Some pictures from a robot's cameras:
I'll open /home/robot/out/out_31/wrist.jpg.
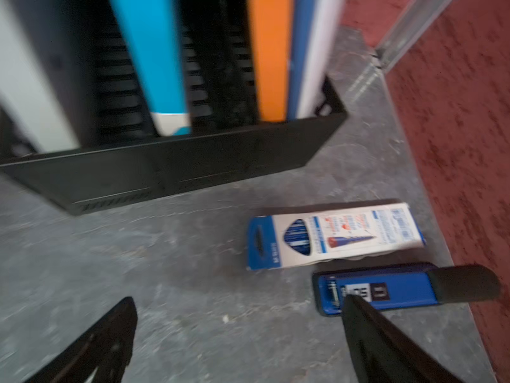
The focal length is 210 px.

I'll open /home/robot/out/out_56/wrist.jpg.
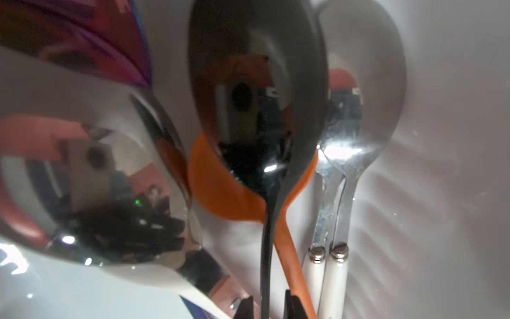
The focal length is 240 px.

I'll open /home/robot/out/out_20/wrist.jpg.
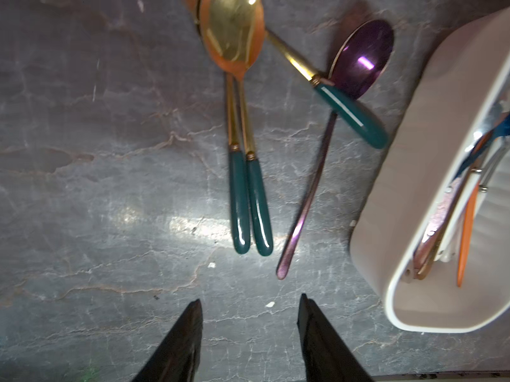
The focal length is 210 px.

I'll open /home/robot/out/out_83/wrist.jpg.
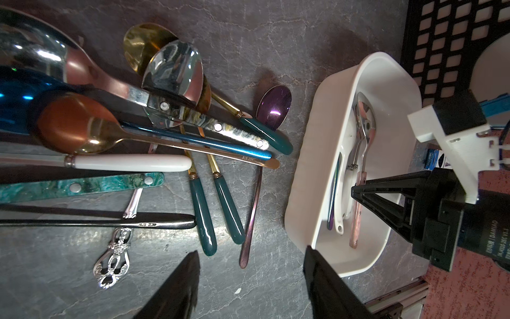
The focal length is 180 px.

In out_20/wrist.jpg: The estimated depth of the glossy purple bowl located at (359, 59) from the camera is 0.147 m.
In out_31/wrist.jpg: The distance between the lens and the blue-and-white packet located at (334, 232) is 0.224 m.
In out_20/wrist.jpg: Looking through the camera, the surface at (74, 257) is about 0.163 m away.
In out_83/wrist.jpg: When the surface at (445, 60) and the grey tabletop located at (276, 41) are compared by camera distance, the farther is the surface at (445, 60).
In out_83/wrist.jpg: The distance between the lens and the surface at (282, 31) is 0.202 m.
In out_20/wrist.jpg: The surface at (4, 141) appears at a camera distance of 0.131 m.
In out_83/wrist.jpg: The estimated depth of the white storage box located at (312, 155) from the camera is 0.215 m.
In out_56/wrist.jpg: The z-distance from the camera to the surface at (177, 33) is 0.069 m.
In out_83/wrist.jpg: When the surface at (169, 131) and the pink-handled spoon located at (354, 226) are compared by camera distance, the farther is the pink-handled spoon located at (354, 226).
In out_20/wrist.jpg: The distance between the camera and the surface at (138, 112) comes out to 0.143 m.
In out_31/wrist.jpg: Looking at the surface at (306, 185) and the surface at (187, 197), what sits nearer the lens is the surface at (187, 197).
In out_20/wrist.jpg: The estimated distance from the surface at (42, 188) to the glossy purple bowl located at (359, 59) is 0.232 m.
